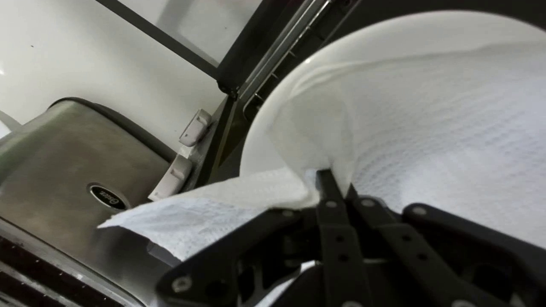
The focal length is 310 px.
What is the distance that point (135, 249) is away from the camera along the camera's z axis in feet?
1.024

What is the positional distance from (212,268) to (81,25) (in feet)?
1.229

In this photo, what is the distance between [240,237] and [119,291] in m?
0.245

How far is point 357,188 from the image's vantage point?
0.166m

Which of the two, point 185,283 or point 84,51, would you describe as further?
point 84,51

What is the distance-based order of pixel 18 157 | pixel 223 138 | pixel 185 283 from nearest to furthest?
pixel 185 283
pixel 223 138
pixel 18 157

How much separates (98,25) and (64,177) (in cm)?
17.3

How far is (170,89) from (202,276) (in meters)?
0.328

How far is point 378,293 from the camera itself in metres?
0.080

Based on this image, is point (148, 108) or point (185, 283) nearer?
point (185, 283)

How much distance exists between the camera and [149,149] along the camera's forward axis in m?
0.392

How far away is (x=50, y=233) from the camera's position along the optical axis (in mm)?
273

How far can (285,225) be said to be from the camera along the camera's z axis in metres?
0.112

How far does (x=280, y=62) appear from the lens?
0.263 metres

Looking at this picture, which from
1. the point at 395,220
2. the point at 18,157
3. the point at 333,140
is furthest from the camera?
the point at 18,157

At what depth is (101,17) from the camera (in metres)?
0.345

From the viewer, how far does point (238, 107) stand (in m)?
0.304

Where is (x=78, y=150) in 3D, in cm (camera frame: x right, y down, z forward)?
(-20.7, -0.5, 32.9)

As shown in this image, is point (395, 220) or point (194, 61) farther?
point (194, 61)

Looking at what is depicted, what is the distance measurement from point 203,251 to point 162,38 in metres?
0.270

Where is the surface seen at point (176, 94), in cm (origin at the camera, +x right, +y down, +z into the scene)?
(-11.9, -7.4, 37.8)

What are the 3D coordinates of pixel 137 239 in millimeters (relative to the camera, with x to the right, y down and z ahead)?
(-139, 86, 318)

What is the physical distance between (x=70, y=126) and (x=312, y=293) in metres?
0.357
